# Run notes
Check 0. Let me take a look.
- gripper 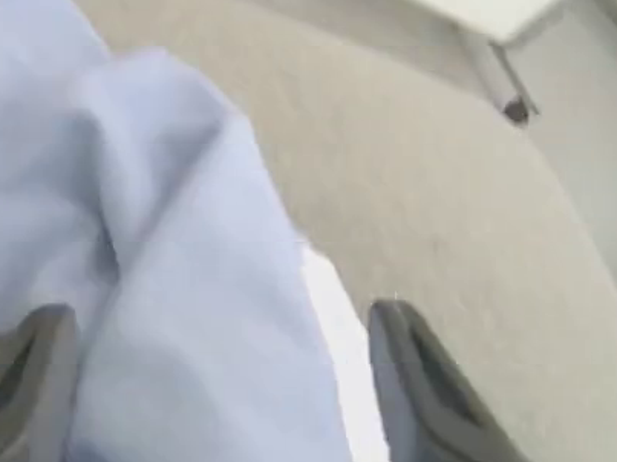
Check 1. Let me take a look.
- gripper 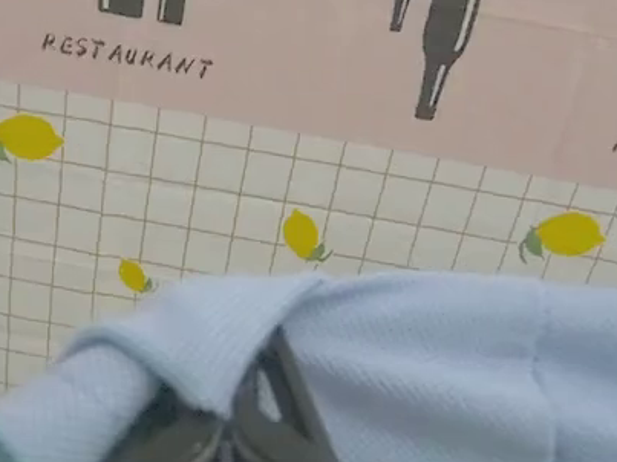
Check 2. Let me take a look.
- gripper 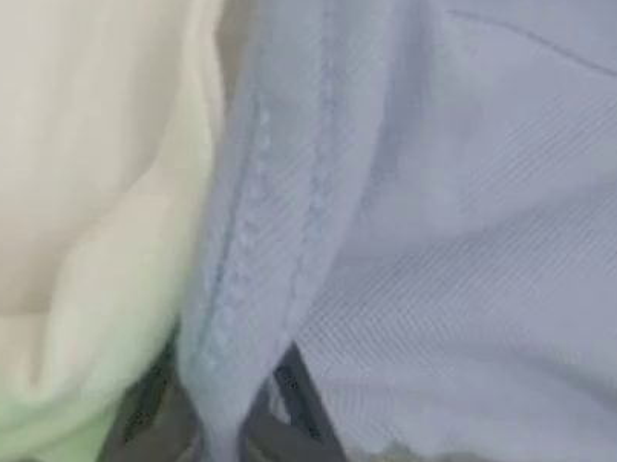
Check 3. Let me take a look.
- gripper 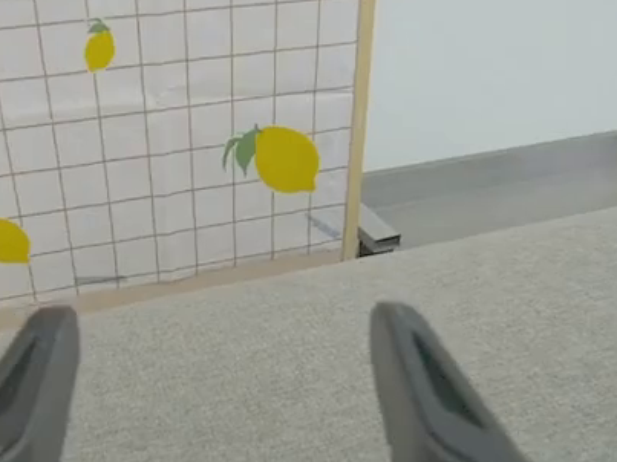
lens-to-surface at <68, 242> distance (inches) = 32.5
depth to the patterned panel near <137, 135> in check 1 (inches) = 30.8
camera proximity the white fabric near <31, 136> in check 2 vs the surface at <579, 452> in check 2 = white fabric near <31, 136> in check 2
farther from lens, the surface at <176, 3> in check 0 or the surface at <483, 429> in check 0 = surface at <176, 3> in check 0
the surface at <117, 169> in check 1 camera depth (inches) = 31.3
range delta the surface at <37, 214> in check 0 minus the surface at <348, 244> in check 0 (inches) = -5.9
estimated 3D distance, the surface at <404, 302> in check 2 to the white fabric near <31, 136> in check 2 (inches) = 2.5
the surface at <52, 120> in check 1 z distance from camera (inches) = 30.3
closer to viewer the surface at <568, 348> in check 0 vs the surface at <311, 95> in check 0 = surface at <311, 95> in check 0
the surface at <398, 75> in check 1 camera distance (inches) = 30.8
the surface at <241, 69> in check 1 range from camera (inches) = 30.2
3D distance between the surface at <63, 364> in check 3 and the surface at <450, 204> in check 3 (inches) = 46.3
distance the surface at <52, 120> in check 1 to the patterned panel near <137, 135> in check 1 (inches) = 3.6
